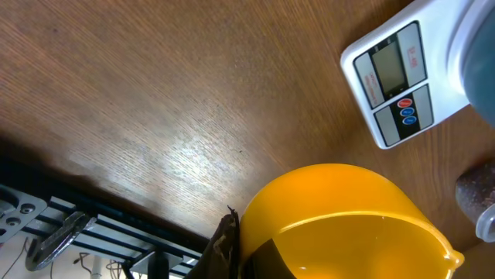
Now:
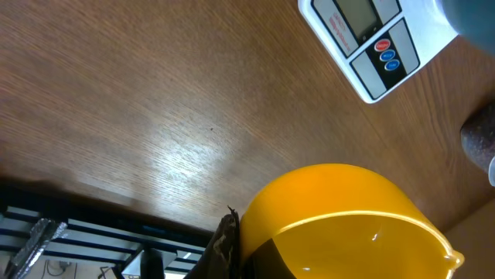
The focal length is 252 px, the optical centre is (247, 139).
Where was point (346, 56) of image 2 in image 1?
[372, 108]
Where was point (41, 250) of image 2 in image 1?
[71, 240]
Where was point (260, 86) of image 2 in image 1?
[291, 121]
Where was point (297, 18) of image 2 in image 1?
[336, 70]
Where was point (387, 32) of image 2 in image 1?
[411, 94]
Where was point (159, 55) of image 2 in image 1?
[213, 84]
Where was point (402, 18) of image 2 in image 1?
[426, 84]
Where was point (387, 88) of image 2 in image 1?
[400, 138]
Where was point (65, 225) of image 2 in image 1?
[95, 219]
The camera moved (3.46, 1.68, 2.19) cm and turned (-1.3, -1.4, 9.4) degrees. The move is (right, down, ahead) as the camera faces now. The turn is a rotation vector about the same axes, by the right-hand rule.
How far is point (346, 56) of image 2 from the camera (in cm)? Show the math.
In image 1: (372, 108)
Lens distortion: small
Without the rotation = (372, 108) rotated by (1.3, 1.4, -9.4) degrees = (373, 81)
Shift in x = 373 - 346 = 27 px
Pixels from centre = 373 - 247 = 126 px
Depth = (focal length * move right - pixels from centre * move ahead) / shift = (252 * 3.46 - 126 * 2.19) / 27 = (871.92 - 275.94) / 27 = 595.98 / 27 = 22.1 cm
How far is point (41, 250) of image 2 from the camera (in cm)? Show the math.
In image 1: (71, 240)
Lens distortion: small
Without the rotation = (71, 240) rotated by (1.3, 1.4, -9.4) degrees = (99, 258)
Shift in x = 99 - 41 = 58 px
Pixels from centre = 99 - 247 = -148 px
Depth = (focal length * move right - pixels from centre * move ahead) / shift = (252 * 3.46 - (-148) * 2.19) / 58 = (871.92 - (-324.12)) / 58 = 1196.04 / 58 = 20.6 cm
